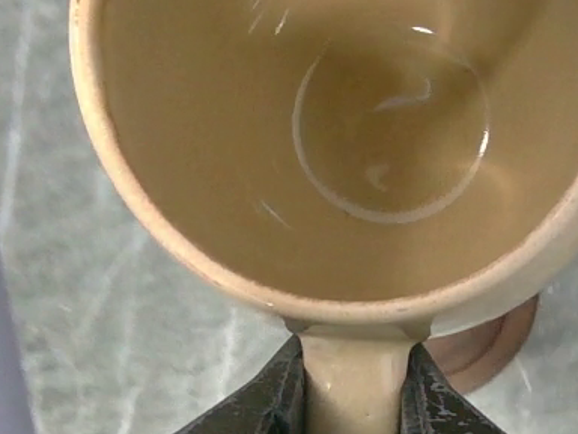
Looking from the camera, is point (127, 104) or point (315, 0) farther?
point (315, 0)

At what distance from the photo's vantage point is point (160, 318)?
11.96 inches

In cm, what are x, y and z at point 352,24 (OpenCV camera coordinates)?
(1.5, -4.4, 15.1)

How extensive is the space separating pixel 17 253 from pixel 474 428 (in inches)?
11.54

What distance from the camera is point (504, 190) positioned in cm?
13.7

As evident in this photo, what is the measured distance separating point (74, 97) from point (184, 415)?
154 millimetres

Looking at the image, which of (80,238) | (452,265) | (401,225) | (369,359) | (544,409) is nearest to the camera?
(369,359)

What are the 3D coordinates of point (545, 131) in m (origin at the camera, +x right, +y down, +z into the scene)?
(0.051, -0.017, 0.125)

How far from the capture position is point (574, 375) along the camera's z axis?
0.771ft

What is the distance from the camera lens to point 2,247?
33.7cm

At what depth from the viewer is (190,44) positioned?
0.13m

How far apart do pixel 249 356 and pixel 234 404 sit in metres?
0.19

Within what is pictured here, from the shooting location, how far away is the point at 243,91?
0.14 m

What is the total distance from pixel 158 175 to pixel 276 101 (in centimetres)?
4.8

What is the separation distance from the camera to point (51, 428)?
32.6cm

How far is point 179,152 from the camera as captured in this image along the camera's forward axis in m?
0.12

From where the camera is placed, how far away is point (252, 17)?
139 mm

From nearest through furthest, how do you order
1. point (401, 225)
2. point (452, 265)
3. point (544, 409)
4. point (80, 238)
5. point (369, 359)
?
point (369, 359) < point (452, 265) < point (401, 225) < point (544, 409) < point (80, 238)

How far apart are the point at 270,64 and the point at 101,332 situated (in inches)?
8.13

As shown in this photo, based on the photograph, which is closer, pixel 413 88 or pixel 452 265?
pixel 452 265

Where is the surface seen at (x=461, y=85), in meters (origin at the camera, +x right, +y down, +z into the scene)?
(0.041, -0.031, 0.152)

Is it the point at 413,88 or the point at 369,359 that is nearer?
the point at 369,359

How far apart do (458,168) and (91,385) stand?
0.23 metres
